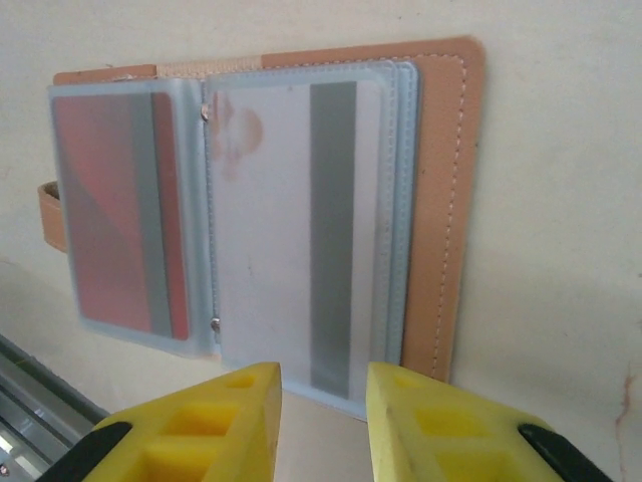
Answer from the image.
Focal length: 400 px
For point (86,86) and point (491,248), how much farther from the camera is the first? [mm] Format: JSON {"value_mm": 39}
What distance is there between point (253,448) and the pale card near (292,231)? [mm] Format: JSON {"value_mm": 59}
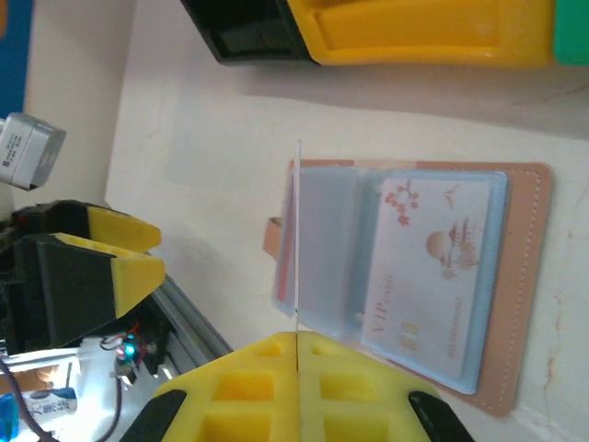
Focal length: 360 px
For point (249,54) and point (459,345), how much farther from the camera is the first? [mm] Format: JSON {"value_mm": 97}
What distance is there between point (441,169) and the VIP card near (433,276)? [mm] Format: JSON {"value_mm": 51}
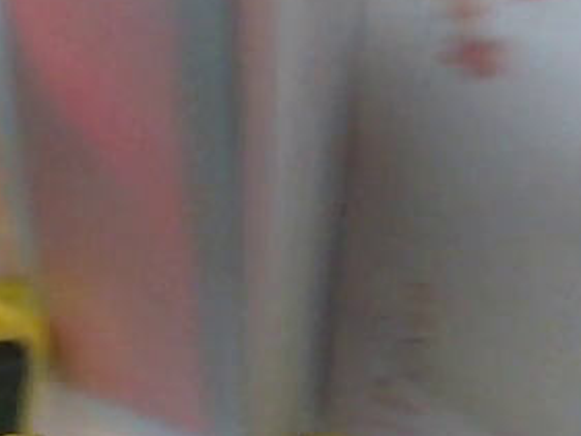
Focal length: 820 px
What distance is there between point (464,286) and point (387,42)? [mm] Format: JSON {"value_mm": 32}
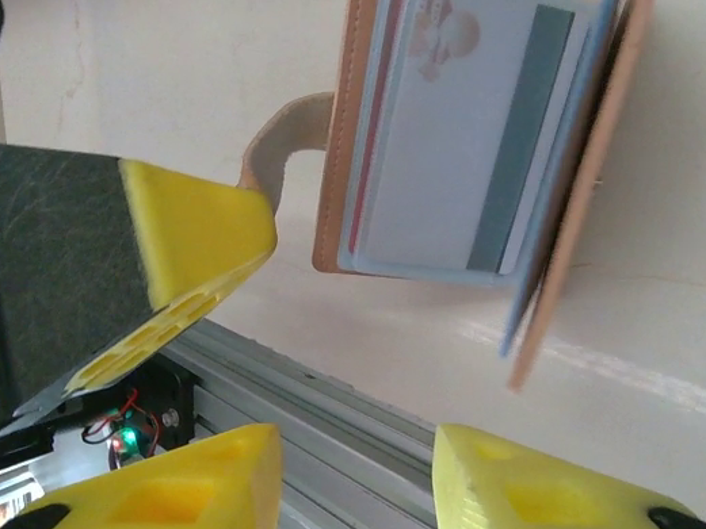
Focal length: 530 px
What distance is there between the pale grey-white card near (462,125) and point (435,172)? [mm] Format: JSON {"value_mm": 16}
